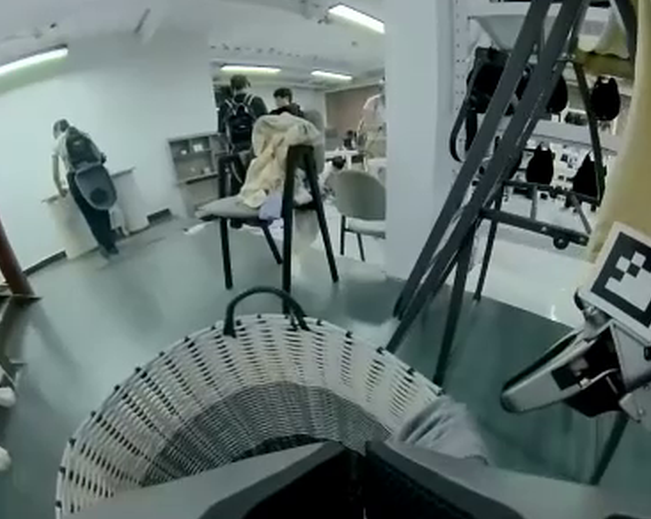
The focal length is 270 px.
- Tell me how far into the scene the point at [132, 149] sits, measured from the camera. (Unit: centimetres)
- About 315.4 centimetres
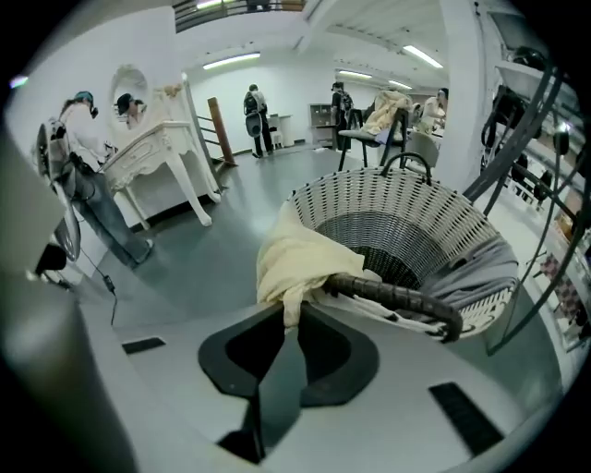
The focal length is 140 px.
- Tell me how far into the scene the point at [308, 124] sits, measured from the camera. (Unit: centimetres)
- About 321.6 centimetres
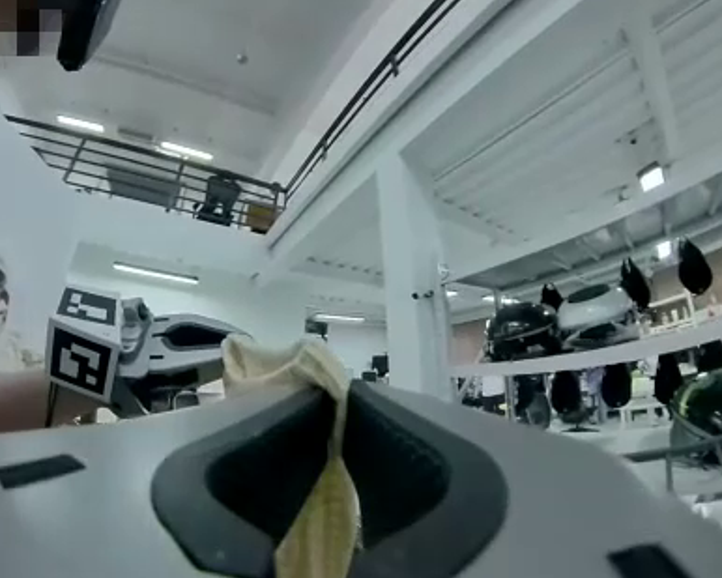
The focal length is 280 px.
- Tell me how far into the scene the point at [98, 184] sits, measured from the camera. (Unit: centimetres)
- About 269.2 centimetres
